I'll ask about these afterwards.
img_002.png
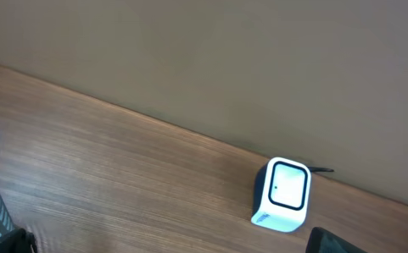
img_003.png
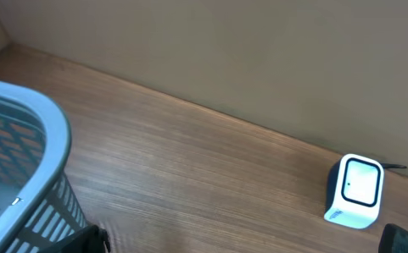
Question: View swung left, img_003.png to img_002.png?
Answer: no

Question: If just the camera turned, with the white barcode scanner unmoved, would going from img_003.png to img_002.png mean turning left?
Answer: no

